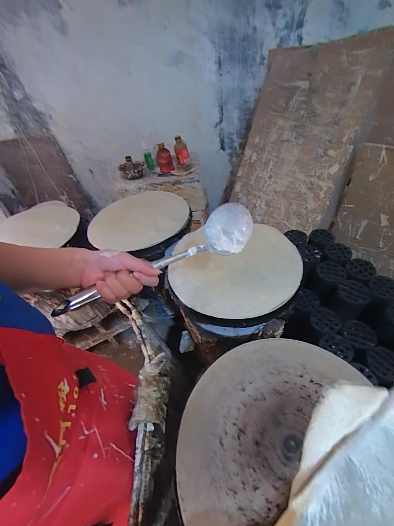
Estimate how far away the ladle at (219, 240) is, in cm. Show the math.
Endpoints: (55, 317), (241, 204)
Actual size ≈ 35.6 cm
Apparent size = √((241 − 55)² + (317 − 204)²) = 218 px
Focal length ≈ 230 px
Depth = focal length × actual size ÷ apparent size = 230 × 35.6 ÷ 218 = 37.6 cm
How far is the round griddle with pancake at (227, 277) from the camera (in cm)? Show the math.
Endpoints: (166, 273), (303, 273)
Actual size ≈ 40.2 cm
Apparent size = 303 − 166 = 137 px
Depth = focal length × actual size ÷ apparent size = 230 × 40.2 ÷ 137 = 67.5 cm
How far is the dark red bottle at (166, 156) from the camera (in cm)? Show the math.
Endpoints: (160, 142), (168, 173)
Actual size ≈ 16.0 cm
Apparent size = √((168 − 160)² + (173 − 142)²) = 32 px
Depth = focal length × actual size ÷ apparent size = 230 × 16.0 ÷ 32 = 115.0 cm
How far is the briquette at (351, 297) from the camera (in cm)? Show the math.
Endpoints: (362, 284), (339, 315)
Actual size ≈ 13.8 cm
Apparent size = √((362 − 339)² + (315 − 284)²) = 39 px
Depth = focal length × actual size ÷ apparent size = 230 × 13.8 ÷ 39 = 81.4 cm
